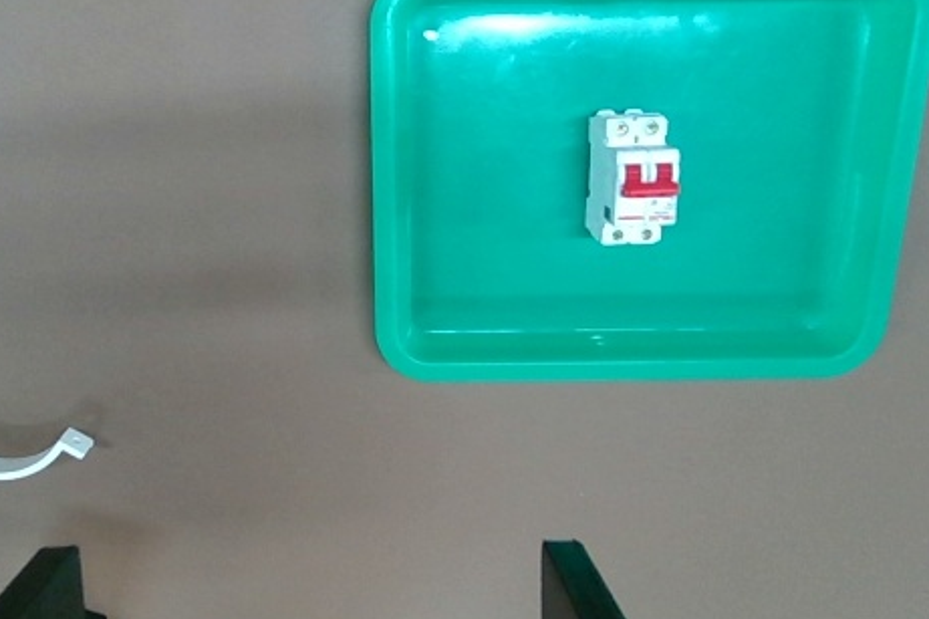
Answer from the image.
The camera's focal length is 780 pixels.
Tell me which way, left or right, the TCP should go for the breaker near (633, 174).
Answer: Right.
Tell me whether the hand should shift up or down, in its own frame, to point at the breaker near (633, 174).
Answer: Up.
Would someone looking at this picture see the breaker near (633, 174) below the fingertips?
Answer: No.
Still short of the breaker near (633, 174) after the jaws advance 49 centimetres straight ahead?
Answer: No.
